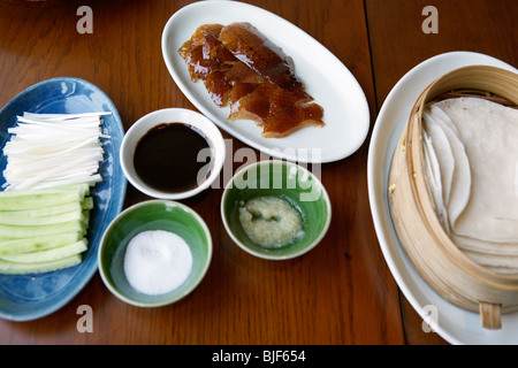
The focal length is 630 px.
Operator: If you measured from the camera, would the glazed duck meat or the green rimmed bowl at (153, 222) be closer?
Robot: the green rimmed bowl
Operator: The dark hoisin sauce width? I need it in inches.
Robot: 2.3 inches
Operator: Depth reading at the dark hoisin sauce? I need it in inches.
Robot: 18.9 inches
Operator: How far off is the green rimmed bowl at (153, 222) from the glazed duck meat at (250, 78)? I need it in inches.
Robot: 6.0 inches
